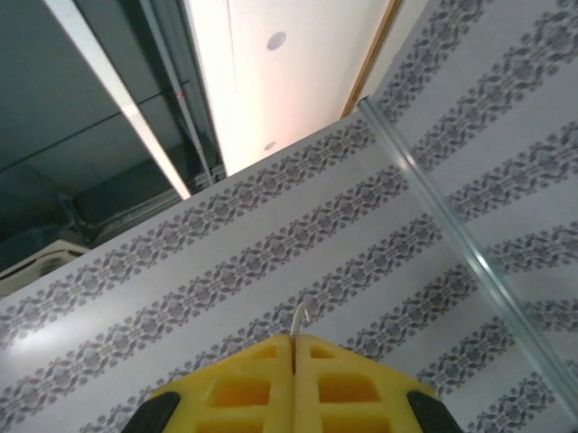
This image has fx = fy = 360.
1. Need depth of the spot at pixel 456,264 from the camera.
31.1 in.
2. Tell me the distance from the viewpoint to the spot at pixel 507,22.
19.3 in.
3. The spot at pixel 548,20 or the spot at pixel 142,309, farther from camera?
The spot at pixel 142,309.
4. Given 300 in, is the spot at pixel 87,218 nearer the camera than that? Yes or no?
Yes.
